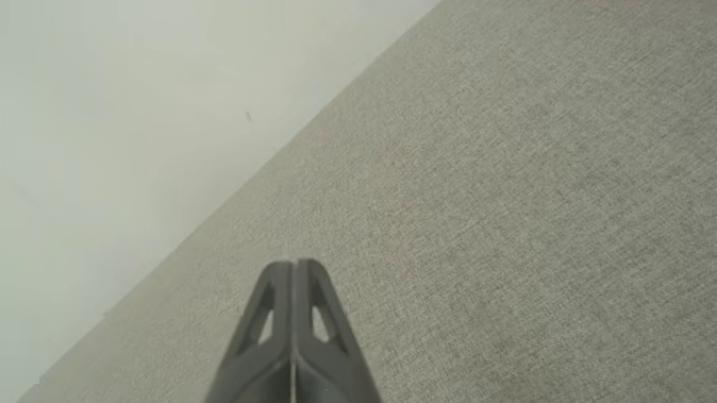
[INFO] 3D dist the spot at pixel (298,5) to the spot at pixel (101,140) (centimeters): 27.2
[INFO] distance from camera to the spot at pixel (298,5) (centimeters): 56.7
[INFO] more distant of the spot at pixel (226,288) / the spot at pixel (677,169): spot at pixel (226,288)
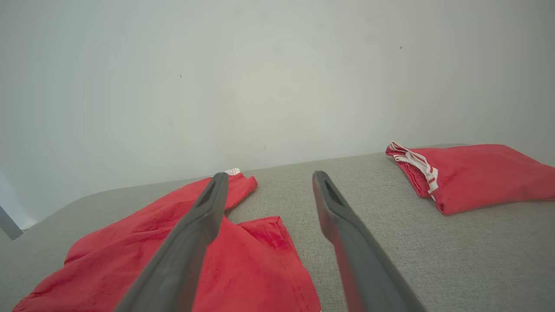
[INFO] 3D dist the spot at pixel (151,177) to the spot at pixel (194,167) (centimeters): 17.0
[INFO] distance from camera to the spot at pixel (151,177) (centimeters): 74.0
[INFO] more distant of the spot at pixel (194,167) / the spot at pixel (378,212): spot at pixel (194,167)
